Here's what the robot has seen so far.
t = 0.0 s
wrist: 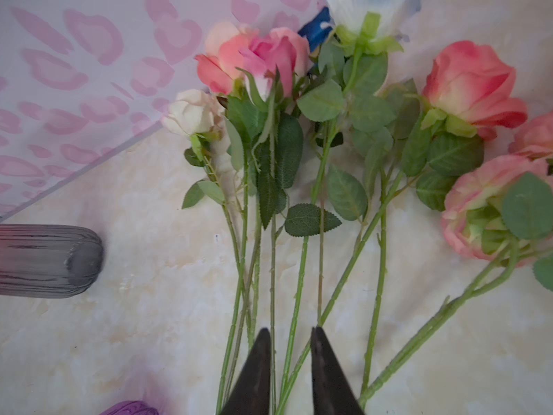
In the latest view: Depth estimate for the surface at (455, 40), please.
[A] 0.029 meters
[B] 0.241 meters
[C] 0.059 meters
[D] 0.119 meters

B

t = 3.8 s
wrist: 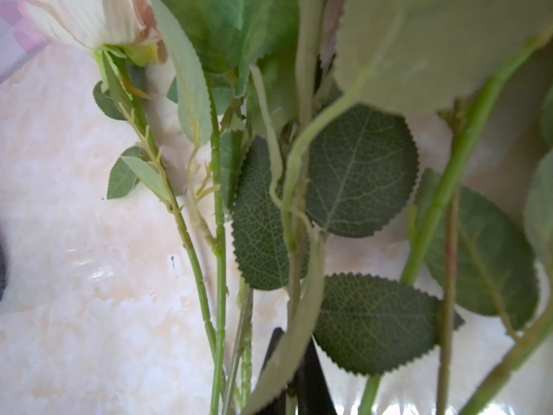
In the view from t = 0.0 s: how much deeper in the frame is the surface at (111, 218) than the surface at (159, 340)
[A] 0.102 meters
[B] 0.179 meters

A

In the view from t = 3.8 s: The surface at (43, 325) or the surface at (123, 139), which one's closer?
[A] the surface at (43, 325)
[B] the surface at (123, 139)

B

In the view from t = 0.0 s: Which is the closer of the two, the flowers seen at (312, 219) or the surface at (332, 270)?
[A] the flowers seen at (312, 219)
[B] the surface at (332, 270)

A

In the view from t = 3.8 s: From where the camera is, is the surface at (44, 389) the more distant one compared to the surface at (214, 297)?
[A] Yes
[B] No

A

